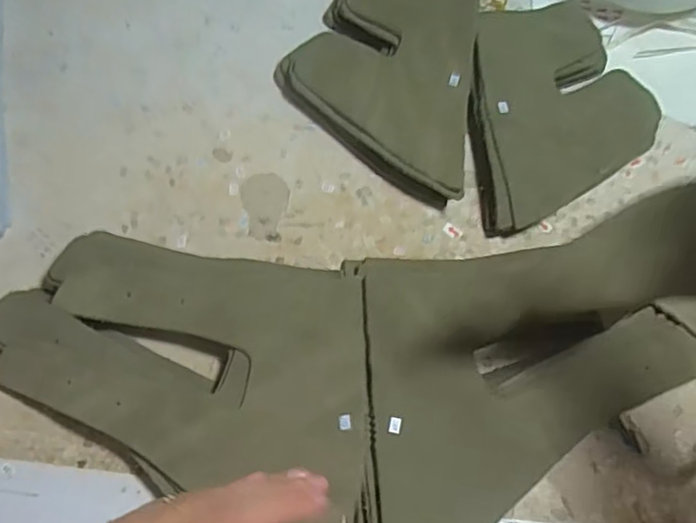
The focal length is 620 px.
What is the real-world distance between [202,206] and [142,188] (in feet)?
0.124

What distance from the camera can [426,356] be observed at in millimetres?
324

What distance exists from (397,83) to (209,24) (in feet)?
0.448

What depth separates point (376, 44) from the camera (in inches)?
16.08

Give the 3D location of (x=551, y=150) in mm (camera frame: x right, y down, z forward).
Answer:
(122, -66, 384)

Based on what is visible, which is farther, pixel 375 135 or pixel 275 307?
pixel 375 135

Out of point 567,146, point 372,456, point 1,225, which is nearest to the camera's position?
point 372,456

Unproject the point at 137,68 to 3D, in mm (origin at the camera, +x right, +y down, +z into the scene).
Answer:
(-137, -124, 401)

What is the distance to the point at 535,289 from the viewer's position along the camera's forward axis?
0.876 ft

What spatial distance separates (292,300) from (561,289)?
0.133 meters

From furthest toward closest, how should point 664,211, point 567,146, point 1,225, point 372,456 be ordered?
point 567,146, point 1,225, point 372,456, point 664,211

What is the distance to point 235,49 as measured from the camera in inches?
16.35

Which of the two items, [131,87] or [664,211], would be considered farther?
[131,87]

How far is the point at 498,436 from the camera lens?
0.312 meters

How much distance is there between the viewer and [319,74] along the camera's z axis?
38.8 cm

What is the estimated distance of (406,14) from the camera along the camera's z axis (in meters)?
0.410

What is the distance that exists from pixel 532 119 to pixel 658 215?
6.69 inches

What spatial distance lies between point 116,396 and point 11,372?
0.182 ft

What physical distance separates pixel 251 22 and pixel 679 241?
0.307m

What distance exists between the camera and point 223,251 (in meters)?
0.355

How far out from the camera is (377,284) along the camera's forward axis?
0.337 metres

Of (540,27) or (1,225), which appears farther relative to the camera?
(540,27)

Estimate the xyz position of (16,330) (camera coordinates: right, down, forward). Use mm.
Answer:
(-169, 35, 306)
